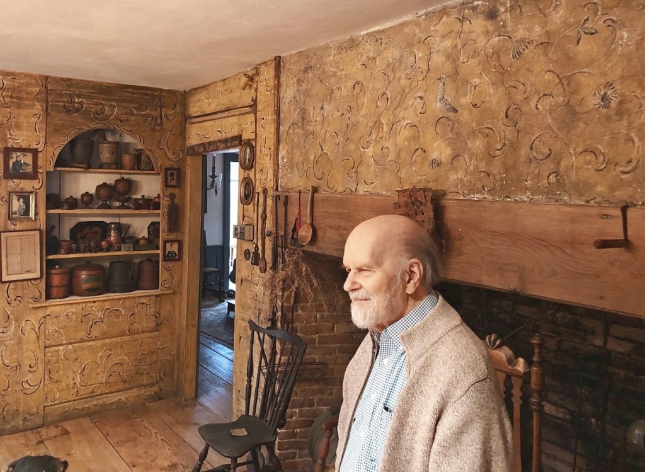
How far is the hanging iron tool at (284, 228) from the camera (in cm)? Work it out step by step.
Opposite edges: (285, 195), (283, 263)
Actual size parallel to the image plane: about 37.9 cm
Size in the image = sqrt((285 - 283)^2 + (263 - 195)^2) = 68 px
Focal length: about 540 px
Distance from the camera = focal length * actual size / size in the image = 540 * 37.9 / 68 = 301.0 cm
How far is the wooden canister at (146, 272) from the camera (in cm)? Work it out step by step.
Opposite edges: (148, 258), (148, 290)
Actual size parallel to the image plane: about 25.1 cm
Size in the image = 290 - 258 = 32 px
Distance from the camera = focal length * actual size / size in the image = 540 * 25.1 / 32 = 423.6 cm
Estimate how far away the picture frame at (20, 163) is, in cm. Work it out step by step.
Opposite edges: (3, 163), (37, 163)
Actual size parallel to the image plane: about 23.2 cm
Size in the image = 37 - 3 = 34 px
Distance from the camera = focal length * actual size / size in the image = 540 * 23.2 / 34 = 368.5 cm
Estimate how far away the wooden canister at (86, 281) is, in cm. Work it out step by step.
Opposite edges: (71, 279), (106, 279)
Actual size parallel to the image plane: about 26.1 cm
Size in the image = 106 - 71 = 35 px
Distance from the camera = focal length * actual size / size in the image = 540 * 26.1 / 35 = 402.7 cm
